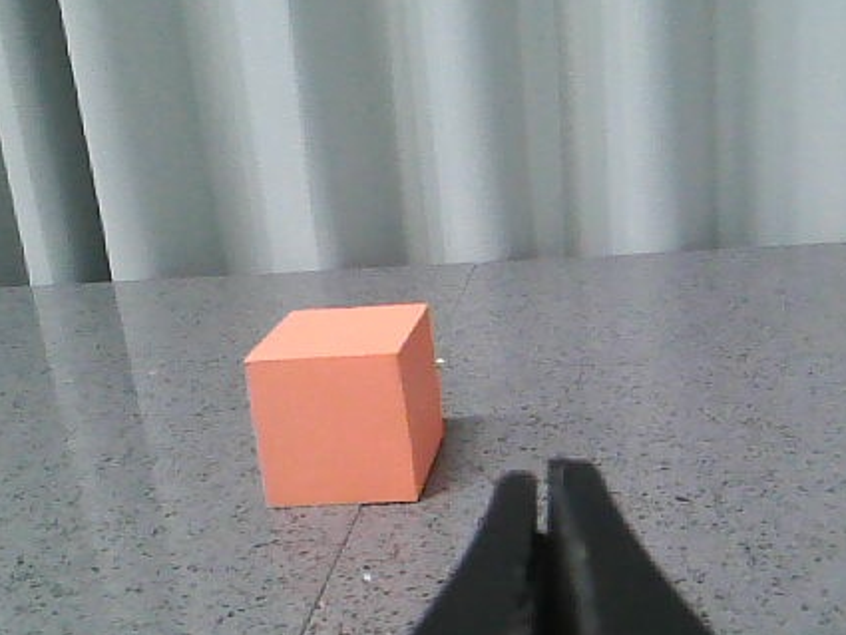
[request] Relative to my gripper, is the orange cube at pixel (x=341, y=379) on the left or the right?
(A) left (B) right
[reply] (A)
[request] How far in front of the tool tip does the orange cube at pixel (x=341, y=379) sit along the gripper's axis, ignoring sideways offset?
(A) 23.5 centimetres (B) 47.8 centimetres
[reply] (A)
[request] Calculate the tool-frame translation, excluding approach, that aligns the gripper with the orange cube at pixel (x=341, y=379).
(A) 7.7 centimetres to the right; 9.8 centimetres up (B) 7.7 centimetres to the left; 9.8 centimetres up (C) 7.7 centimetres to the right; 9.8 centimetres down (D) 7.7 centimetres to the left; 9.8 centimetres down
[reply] (D)
